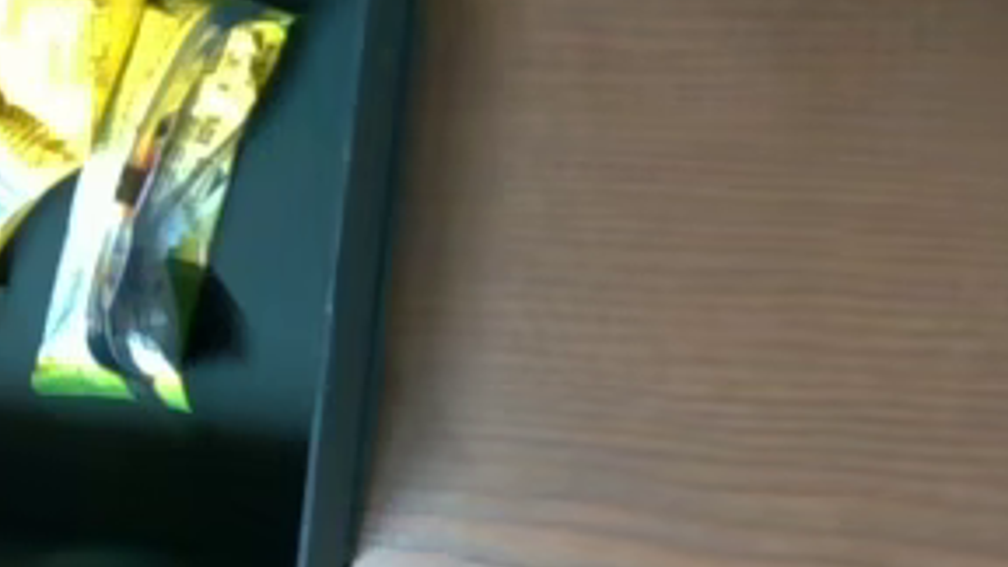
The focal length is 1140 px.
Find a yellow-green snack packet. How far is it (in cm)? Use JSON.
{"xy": [211, 33], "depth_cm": 29.7}
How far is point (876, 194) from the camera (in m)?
0.329
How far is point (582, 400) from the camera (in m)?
0.334
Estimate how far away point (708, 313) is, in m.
0.332
